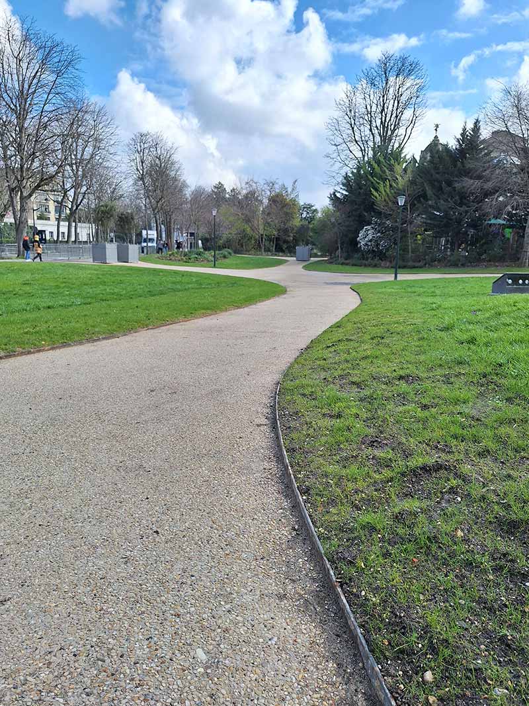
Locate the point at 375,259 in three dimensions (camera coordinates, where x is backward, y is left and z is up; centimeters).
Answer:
(-3922, -986, 831)

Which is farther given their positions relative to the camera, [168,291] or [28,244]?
[28,244]

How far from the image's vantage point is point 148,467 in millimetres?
3656

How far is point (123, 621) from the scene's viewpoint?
6.91 ft

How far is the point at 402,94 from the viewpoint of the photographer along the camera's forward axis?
43.3 metres

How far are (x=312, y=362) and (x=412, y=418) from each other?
272cm

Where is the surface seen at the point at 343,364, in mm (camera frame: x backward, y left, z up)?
(-6199, -1106, -157)

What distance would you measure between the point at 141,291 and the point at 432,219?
27.7m

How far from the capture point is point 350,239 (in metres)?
42.6

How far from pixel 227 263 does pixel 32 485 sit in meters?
39.4

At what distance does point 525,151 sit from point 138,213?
55179 mm

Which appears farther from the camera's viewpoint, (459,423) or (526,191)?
(526,191)

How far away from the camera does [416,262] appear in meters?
37.0

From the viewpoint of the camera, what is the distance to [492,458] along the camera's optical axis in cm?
322

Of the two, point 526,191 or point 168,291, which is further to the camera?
point 526,191

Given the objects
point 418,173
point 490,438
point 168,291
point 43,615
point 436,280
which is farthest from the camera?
point 418,173

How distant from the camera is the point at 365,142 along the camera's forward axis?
151ft

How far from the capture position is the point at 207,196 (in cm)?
6969

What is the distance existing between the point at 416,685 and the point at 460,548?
0.86m

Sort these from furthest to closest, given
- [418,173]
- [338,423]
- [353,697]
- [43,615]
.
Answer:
[418,173], [338,423], [43,615], [353,697]

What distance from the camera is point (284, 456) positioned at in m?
3.80

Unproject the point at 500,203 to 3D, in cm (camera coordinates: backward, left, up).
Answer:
(-3108, -1653, 1048)

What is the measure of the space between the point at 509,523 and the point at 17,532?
2.98 meters
